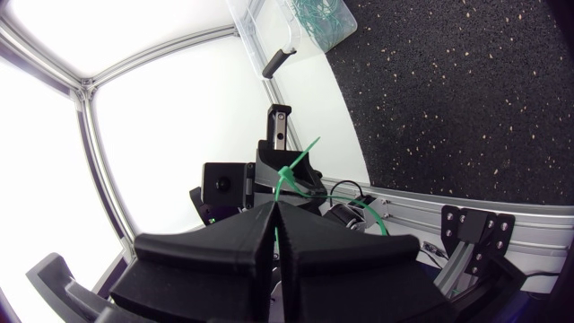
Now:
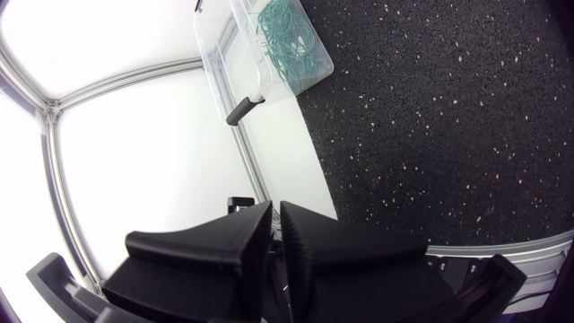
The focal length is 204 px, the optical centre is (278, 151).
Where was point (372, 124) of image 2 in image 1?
[395, 75]
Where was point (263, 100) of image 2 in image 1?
[294, 51]
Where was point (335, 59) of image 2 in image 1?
[358, 18]
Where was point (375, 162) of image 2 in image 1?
[399, 111]
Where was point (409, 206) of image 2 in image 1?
[431, 155]
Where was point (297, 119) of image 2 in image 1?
[327, 75]
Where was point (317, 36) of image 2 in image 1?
out of view
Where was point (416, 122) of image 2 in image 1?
[433, 72]
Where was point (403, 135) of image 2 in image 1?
[422, 85]
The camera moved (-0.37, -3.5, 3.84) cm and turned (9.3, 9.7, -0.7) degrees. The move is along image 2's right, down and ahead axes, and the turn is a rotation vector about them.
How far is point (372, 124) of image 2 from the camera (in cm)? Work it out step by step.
Same point in image 1: (395, 75)
Lens distortion: too large to triangulate
Estimated depth ≈ 31.6 cm
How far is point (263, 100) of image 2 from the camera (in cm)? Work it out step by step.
Same point in image 1: (294, 51)
Lens distortion: too large to triangulate
Estimated depth ≈ 26.2 cm
